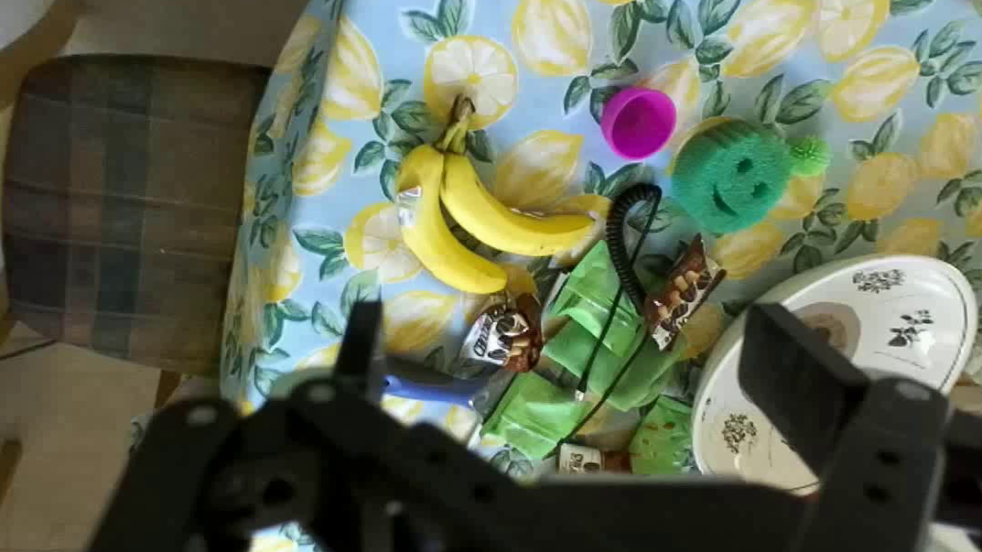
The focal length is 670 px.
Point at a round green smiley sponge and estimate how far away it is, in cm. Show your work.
Position in the image: (733, 163)
Edges: (690, 214), (774, 130)
Size in the image = sqrt((774 - 690)^2 + (214 - 130)^2) = 119 px
Actual size ≈ 9.8 cm
Depth = focal length * actual size / size in the image = 670 * 9.8 / 119 = 55.2 cm
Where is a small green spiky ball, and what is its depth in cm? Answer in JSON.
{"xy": [810, 149], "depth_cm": 61.5}
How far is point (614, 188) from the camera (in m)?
0.60
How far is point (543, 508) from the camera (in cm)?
8.0
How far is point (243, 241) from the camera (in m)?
0.77
